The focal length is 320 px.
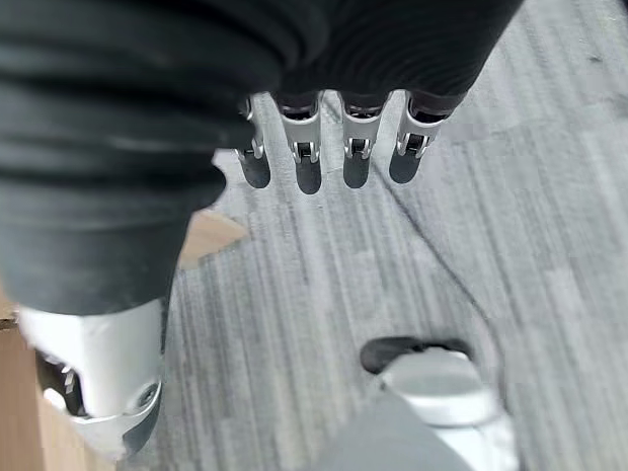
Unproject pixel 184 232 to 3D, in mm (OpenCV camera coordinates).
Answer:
(-27, -1, 65)

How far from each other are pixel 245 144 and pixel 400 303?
1.851ft

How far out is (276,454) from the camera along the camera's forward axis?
56.8 cm

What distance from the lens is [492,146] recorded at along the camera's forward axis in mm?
619

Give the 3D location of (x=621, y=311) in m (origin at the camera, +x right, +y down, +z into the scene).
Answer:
(0.495, 0.123, 0.530)

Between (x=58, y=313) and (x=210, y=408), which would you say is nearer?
(x=58, y=313)

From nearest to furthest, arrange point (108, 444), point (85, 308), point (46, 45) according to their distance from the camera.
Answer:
point (46, 45) < point (85, 308) < point (108, 444)

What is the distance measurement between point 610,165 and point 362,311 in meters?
0.50

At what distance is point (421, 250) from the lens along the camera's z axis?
59.9 centimetres

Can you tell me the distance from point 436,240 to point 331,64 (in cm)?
57.0

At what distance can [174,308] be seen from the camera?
66.0cm

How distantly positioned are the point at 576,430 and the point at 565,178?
416 mm

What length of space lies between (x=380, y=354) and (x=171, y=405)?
43.5 cm

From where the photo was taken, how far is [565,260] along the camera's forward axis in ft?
1.83

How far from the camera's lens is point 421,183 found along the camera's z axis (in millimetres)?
625

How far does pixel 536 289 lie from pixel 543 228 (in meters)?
0.11

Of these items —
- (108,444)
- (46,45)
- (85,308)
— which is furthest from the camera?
(108,444)

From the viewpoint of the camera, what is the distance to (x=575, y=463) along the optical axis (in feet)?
1.62

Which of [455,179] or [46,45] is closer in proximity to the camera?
[46,45]

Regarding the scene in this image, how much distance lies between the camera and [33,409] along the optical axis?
0.60 meters

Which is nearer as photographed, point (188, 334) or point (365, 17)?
point (365, 17)

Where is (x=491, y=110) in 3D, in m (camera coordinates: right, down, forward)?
(0.333, -0.233, 0.633)

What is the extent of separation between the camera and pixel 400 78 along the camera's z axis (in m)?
0.09
